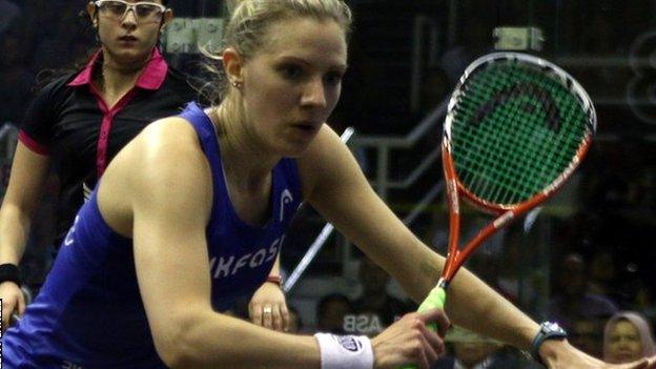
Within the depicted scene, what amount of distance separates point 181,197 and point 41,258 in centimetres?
689

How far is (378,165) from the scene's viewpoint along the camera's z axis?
39.3ft

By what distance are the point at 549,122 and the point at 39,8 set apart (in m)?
5.80

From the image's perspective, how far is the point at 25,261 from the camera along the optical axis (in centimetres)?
1205

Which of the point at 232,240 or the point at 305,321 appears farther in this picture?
the point at 305,321

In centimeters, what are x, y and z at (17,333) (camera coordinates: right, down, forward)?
(-57, 27, 599)

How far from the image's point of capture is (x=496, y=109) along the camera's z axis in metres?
6.67

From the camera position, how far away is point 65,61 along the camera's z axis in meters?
12.1

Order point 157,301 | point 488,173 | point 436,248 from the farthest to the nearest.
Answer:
point 436,248 > point 488,173 > point 157,301

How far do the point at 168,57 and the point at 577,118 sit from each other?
521cm

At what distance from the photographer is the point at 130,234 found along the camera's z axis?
18.0ft

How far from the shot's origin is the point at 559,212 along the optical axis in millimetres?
11832

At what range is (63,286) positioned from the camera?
5715mm

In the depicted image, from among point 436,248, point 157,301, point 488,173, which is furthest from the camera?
point 436,248

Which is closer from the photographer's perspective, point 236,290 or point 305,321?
point 236,290

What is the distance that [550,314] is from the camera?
11739 millimetres

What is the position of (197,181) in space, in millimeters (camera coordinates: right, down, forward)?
(-212, -5, 5296)

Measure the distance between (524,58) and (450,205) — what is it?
21.2 inches

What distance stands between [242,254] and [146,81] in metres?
2.38

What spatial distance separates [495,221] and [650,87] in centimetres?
570

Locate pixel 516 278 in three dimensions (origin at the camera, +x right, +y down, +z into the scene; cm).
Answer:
(68, 34, 1182)

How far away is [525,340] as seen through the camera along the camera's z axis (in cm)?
585

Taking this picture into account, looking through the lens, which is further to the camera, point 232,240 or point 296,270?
point 296,270
